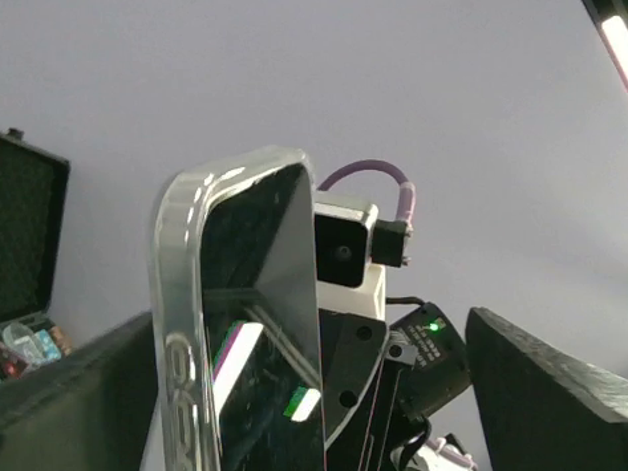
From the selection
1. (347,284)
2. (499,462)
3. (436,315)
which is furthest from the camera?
(436,315)

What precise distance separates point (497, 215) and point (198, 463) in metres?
0.798

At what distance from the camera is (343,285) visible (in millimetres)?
287

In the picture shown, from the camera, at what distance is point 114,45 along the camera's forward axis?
0.791 metres

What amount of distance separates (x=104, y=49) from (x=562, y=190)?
2.260 feet

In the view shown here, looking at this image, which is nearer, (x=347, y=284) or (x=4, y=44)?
(x=347, y=284)

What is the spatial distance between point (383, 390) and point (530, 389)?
177mm

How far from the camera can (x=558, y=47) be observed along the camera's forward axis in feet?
2.754

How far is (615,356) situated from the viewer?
0.871m

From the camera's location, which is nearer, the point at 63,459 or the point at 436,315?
the point at 63,459

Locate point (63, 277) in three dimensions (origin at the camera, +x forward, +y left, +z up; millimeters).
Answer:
(796, 348, -60)

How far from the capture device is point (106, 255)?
80.1 cm

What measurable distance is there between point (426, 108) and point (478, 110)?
78 millimetres

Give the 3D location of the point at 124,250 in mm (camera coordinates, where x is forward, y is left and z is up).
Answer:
(803, 265, -21)

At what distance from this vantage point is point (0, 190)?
24.89 inches

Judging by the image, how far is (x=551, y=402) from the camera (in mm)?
92

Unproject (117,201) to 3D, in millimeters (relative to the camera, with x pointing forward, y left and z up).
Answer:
(800, 273, 47)

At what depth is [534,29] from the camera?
0.835 meters

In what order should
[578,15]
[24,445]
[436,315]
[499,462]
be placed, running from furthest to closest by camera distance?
[578,15] → [436,315] → [499,462] → [24,445]

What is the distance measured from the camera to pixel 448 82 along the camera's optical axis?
0.829m

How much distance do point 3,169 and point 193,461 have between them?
2.021 feet

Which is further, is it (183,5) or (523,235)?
(523,235)

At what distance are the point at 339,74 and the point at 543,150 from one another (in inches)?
12.75
